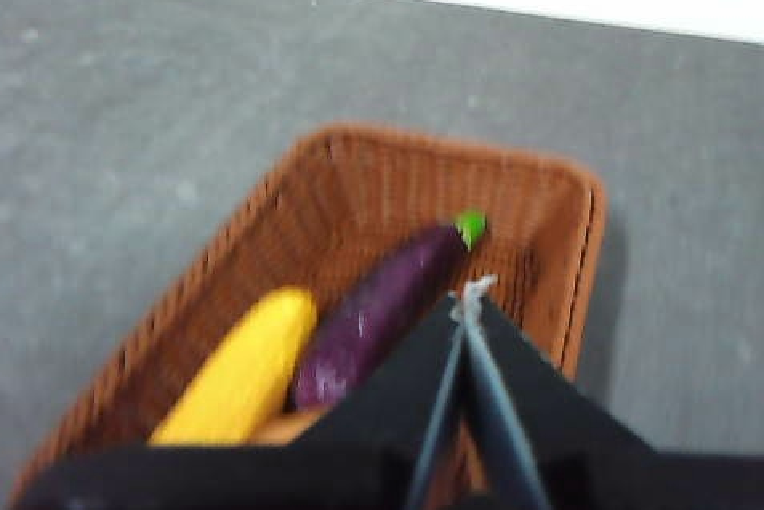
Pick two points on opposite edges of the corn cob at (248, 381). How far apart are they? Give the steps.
True size: about 4.0 cm
Opposite edges: (212, 354), (281, 406)
Size in pixels = sqrt((281 - 212)^2 + (406 - 354)^2) = 86 px
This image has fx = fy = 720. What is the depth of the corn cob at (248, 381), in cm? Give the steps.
Depth = focal length * true size / size in pixels = 720 * 4.0 / 86 = 33.5 cm
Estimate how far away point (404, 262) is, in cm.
38.2
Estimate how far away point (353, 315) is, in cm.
34.5
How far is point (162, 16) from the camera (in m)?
0.70
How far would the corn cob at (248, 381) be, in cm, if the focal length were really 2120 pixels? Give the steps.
Depth = focal length * true size / size in pixels = 2120 * 4.0 / 86 = 98.6 cm
